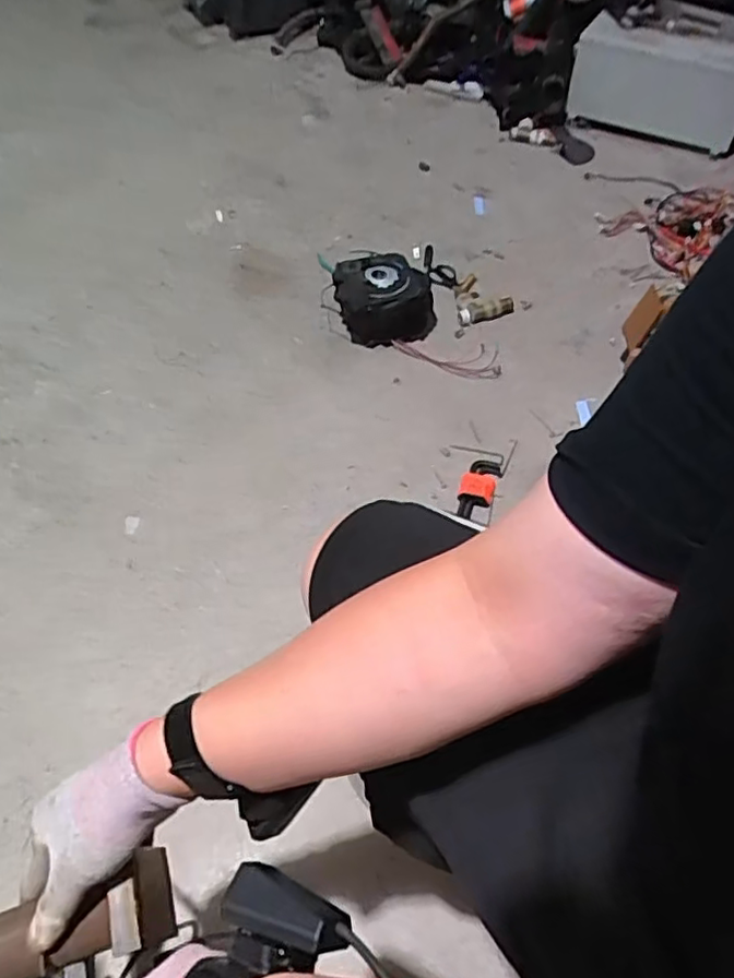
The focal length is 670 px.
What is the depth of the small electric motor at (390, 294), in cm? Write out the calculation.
Opposite edges: (334, 300), (433, 300)
Real size ~ 20.2 cm
Apparent size = 433 - 334 = 99 px
Distance = focal length * real size / apparent size = 670 * 20.2 / 99 = 136.7 cm
